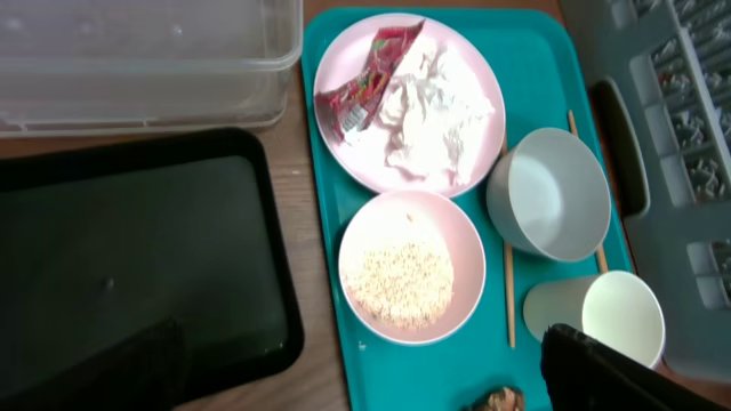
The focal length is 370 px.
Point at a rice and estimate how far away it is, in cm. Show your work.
Location: (400, 275)
Opposite edges: (373, 241), (441, 316)
Apparent span = √((441 − 373)² + (316 − 241)²) = 101 px
Actual span ≈ 8.5 cm
Depth = focal length × actual span ÷ apparent span = 370 × 8.5 ÷ 101 = 31.1 cm
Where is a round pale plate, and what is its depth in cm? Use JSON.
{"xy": [361, 159], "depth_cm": 33.6}
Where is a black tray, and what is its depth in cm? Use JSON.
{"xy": [143, 243], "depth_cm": 29.0}
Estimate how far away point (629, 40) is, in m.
0.38
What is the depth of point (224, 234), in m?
0.30
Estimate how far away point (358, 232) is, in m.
0.31
